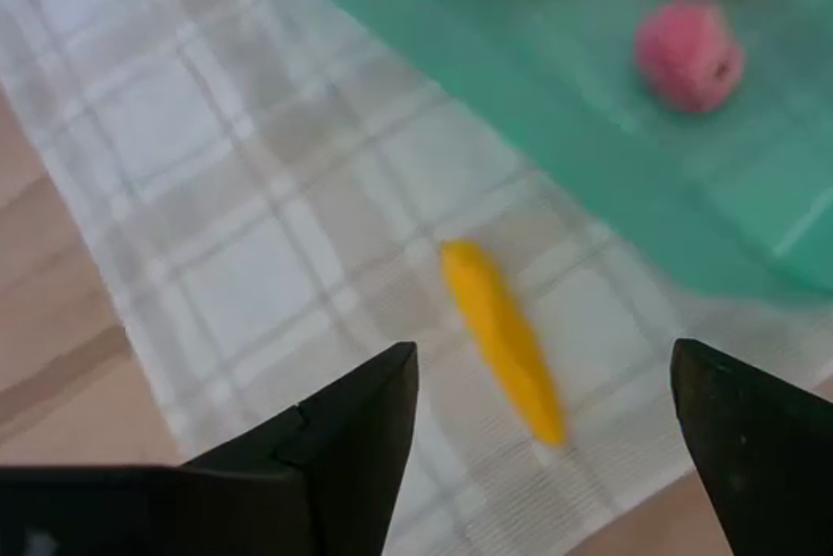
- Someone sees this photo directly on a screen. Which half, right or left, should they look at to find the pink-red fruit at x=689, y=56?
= right
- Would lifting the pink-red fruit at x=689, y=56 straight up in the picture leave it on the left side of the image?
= no
